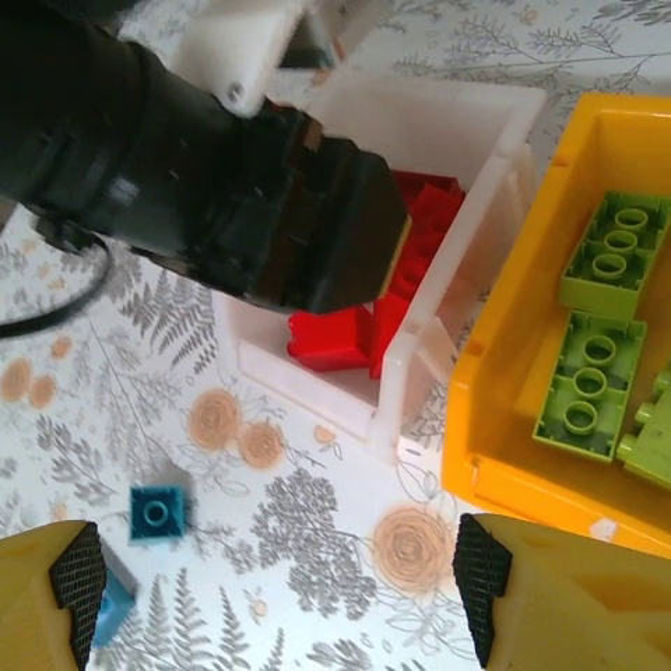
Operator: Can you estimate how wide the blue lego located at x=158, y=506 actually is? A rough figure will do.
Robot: My estimate is 0.03 meters.
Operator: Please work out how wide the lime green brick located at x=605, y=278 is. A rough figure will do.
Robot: It's about 0.03 meters across.
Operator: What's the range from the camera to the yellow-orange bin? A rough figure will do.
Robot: Maybe 0.23 meters.
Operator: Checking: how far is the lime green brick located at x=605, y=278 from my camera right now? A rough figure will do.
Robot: The depth is 0.24 meters.
